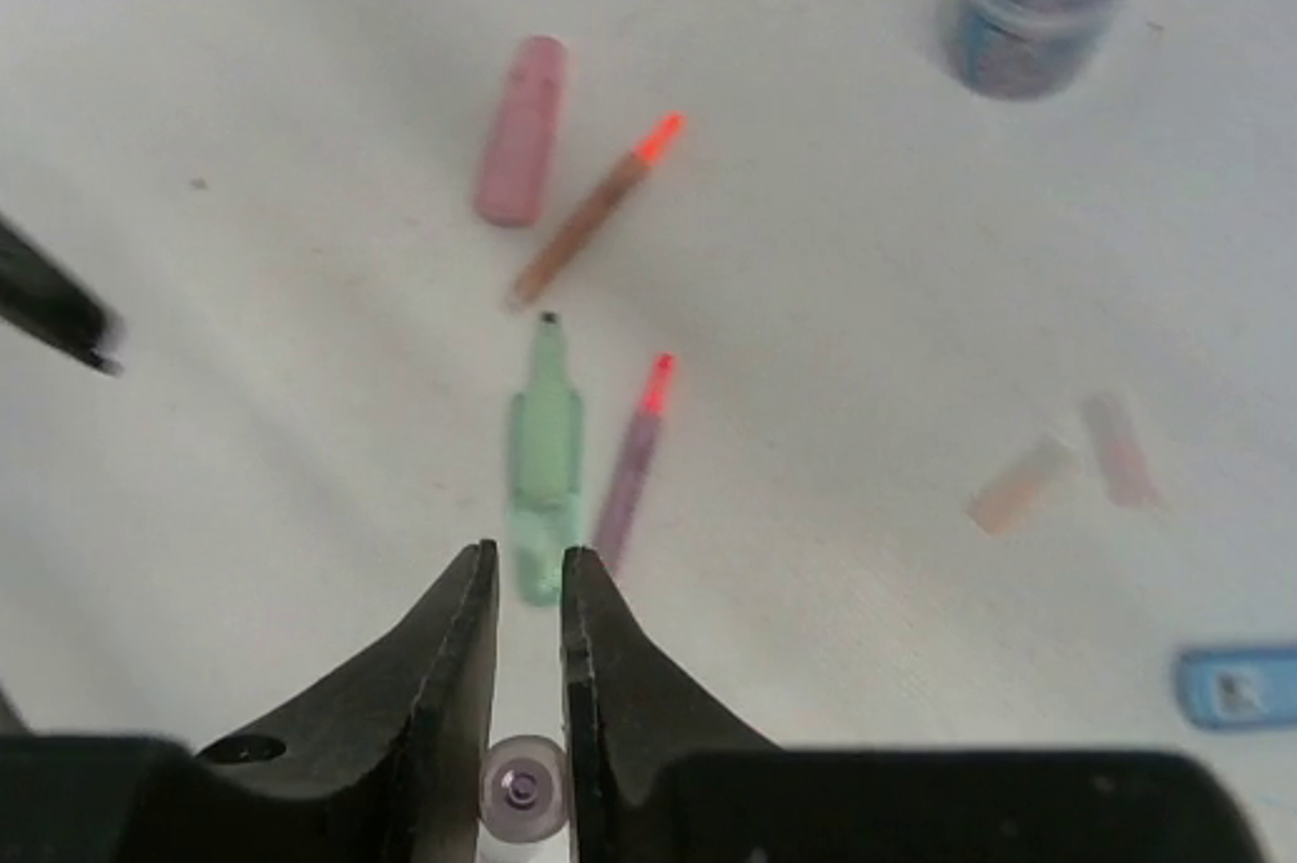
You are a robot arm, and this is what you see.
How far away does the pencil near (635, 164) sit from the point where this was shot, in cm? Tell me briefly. The camera is separated from the pencil near (635, 164) by 40.6 cm.
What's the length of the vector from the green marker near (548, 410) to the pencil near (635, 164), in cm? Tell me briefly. The distance separating the green marker near (548, 410) and the pencil near (635, 164) is roughly 11.1 cm.
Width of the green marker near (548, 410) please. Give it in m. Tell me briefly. To fit around the green marker near (548, 410), the fingers should spread 0.027 m.
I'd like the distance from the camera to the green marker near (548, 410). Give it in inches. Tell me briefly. From where the picture was taken, the green marker near (548, 410) is about 15.1 in away.
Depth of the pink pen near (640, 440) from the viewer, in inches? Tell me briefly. In this image, the depth of the pink pen near (640, 440) is roughly 15.1 in.
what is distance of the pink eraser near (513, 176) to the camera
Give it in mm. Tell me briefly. The pink eraser near (513, 176) lies at roughly 410 mm from the camera.
